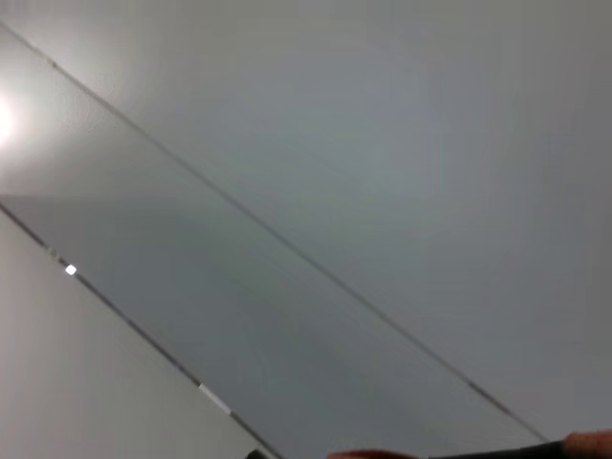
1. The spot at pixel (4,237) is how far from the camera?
1097 mm
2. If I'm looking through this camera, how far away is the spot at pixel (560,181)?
442 mm
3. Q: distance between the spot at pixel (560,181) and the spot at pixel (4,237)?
1009 mm
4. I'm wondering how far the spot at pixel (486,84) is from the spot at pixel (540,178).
84 mm
